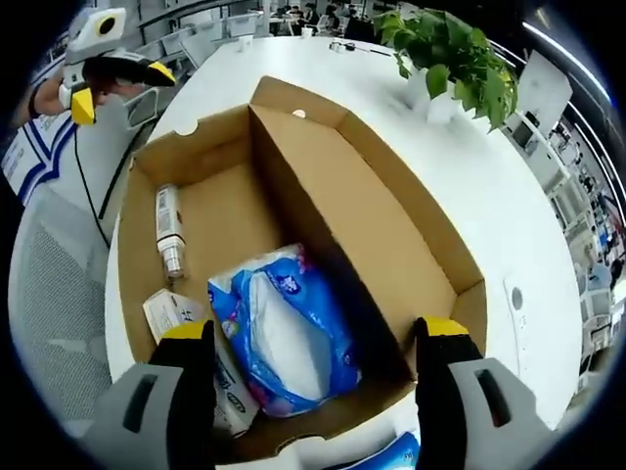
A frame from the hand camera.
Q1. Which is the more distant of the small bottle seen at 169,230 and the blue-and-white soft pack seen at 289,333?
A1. Of the two, the small bottle seen at 169,230 and the blue-and-white soft pack seen at 289,333, the farther is the small bottle.

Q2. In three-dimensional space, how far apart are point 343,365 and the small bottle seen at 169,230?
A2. Between point 343,365 and the small bottle seen at 169,230, the distance is 20.5 cm.

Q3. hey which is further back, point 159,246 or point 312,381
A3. Given point 159,246 and point 312,381, the farther one from the lens is point 159,246.

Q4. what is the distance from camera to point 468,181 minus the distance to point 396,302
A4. The depth of point 468,181 exceeds that of point 396,302 by 18.3 cm.

